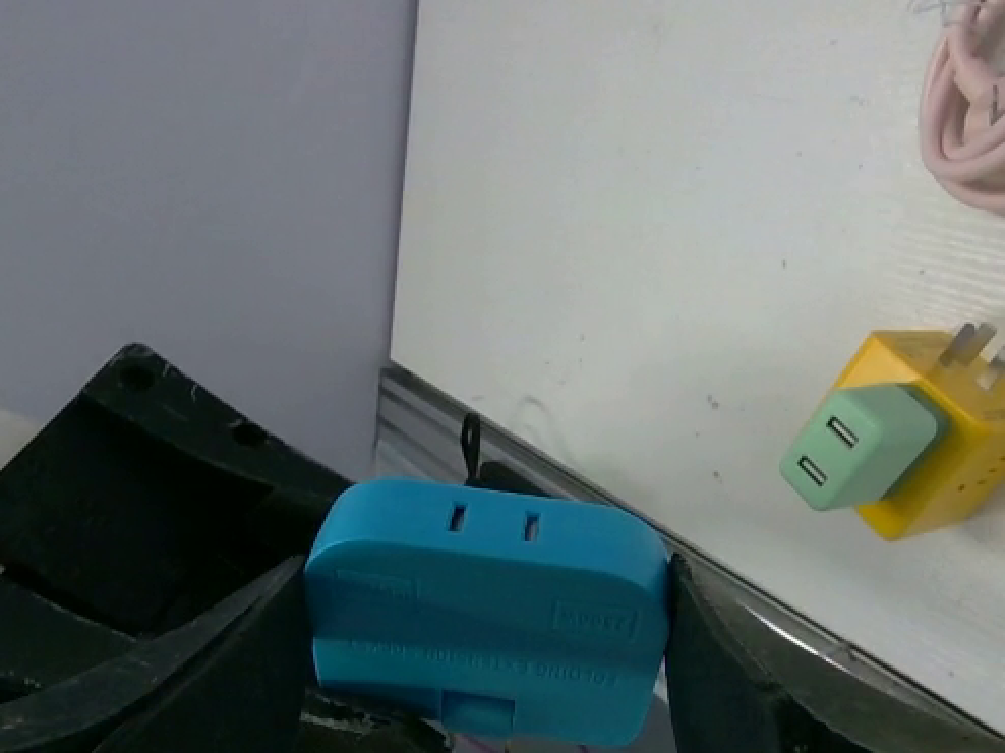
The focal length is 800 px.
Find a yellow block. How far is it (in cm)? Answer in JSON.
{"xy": [999, 424], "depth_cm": 27.9}
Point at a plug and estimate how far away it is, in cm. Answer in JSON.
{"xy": [869, 434], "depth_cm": 25.6}
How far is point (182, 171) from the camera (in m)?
0.613
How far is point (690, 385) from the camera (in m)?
0.455
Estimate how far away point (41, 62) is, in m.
0.541
